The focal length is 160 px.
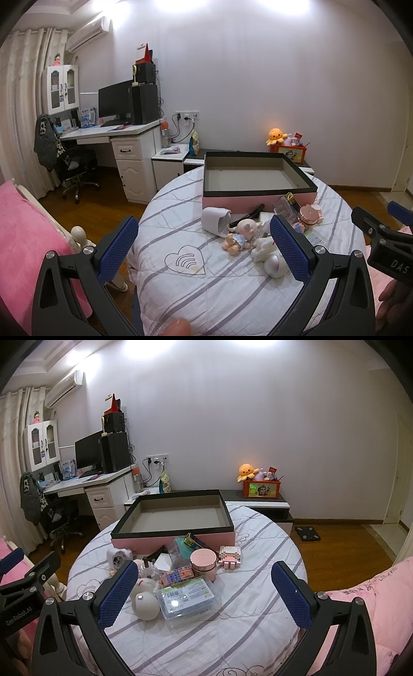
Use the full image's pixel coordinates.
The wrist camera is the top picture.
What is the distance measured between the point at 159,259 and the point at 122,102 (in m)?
1.663

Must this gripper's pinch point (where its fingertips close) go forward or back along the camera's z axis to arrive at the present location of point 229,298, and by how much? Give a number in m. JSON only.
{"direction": "forward", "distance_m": 0.035}

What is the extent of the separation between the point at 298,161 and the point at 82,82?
2911mm

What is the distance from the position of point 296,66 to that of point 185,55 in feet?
3.629

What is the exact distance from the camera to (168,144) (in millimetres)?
1598

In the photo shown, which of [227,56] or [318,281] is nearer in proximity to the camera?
[318,281]

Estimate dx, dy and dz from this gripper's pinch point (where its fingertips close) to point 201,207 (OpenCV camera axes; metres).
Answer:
(-0.002, 0.051, 0.228)

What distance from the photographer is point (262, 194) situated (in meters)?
0.316

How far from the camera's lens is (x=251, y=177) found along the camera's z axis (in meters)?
0.477

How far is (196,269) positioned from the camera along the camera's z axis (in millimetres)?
215

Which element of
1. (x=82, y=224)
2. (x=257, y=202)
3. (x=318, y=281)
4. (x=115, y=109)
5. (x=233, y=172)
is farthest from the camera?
(x=115, y=109)

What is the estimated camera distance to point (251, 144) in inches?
61.16

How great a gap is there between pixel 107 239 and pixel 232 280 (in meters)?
0.200

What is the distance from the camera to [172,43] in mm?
1227

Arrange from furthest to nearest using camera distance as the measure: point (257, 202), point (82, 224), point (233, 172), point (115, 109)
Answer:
1. point (115, 109)
2. point (82, 224)
3. point (233, 172)
4. point (257, 202)

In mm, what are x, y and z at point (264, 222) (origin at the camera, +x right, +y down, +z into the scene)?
(119, 100, 276)

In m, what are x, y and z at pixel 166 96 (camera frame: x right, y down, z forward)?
(-0.367, -0.753, 1.495)

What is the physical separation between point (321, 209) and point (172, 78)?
5.272 feet

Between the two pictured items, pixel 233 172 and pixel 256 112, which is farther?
pixel 256 112

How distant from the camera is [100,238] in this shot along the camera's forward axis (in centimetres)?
102.7

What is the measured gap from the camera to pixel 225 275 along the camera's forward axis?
0.203 m

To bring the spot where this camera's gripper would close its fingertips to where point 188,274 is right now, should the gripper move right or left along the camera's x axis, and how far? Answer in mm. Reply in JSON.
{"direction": "left", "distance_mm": 21}

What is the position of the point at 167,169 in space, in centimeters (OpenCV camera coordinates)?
(-31.7, -0.1, 140.9)

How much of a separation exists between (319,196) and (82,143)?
1.831 meters

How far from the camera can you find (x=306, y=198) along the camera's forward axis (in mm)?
318

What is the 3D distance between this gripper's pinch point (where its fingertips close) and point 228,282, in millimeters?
150
